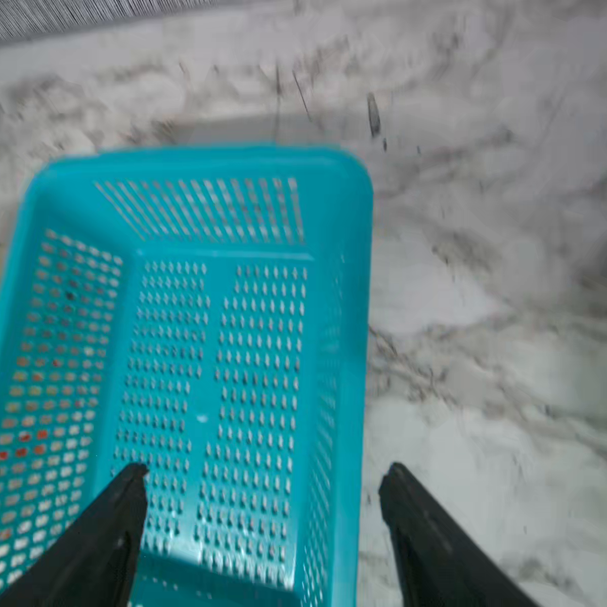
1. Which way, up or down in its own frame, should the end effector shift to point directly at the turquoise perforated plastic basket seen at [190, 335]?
Down.
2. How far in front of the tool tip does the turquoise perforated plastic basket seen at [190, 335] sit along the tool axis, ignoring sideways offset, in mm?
210mm.
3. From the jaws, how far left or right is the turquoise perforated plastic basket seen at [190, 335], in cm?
Left by 7.2cm.
